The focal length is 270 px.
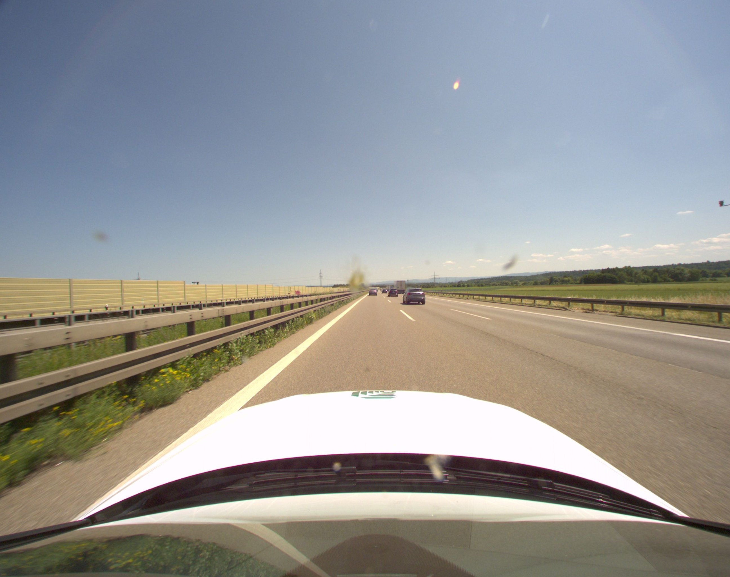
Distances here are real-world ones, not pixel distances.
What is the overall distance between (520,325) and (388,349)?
265 inches

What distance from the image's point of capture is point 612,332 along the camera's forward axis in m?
8.87

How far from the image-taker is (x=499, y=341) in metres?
7.74

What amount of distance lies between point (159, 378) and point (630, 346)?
1003 cm

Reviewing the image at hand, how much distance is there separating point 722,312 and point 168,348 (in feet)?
64.9

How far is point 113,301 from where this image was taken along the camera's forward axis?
2924 centimetres

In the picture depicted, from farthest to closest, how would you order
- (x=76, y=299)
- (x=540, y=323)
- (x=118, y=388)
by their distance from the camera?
(x=76, y=299) → (x=540, y=323) → (x=118, y=388)

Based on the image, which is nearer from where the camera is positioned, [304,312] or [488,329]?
[488,329]

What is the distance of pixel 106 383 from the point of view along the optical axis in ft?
10.2

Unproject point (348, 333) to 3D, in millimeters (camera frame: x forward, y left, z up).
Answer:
(9299, 733, -1575)

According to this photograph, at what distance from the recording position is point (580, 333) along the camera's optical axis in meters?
8.79

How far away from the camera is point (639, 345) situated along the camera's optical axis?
6.93 meters

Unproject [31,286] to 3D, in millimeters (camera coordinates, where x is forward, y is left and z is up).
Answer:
(22154, 27476, 69)

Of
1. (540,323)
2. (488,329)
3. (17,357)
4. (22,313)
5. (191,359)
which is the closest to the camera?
(17,357)

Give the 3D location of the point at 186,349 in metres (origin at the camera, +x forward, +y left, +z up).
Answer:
(4.54, 3.06, -1.03)

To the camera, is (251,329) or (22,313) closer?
(251,329)

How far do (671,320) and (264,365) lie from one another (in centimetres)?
1588

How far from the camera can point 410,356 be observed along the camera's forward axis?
612 cm

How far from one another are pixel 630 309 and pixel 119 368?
21188mm

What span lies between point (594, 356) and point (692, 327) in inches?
310

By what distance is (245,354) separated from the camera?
616 centimetres

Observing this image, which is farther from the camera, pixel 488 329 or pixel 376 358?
pixel 488 329

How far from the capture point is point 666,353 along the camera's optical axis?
616 centimetres
